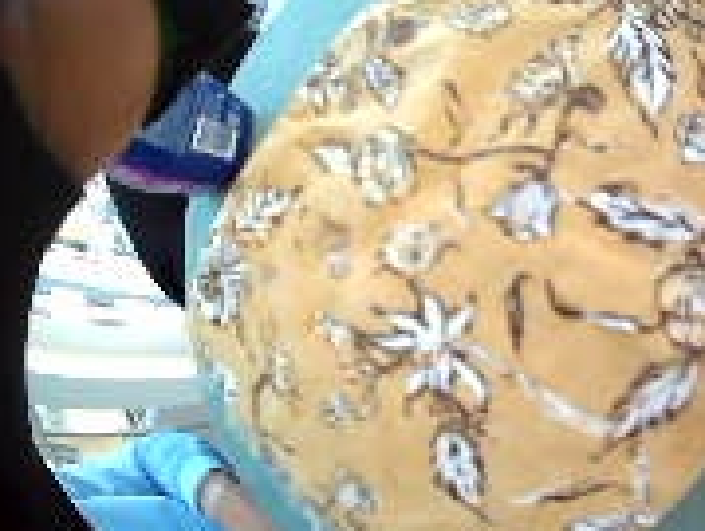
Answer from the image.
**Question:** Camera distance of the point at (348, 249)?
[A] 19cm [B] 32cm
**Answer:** A

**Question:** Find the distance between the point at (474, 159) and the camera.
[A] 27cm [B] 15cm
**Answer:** B

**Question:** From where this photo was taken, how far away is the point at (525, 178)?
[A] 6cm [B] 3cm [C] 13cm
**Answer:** C

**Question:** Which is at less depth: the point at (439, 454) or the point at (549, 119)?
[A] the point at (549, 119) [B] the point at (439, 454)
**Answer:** A

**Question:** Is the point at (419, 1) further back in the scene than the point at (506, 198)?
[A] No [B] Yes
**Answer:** B

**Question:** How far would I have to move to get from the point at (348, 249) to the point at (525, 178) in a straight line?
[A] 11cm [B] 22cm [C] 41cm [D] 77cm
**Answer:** A

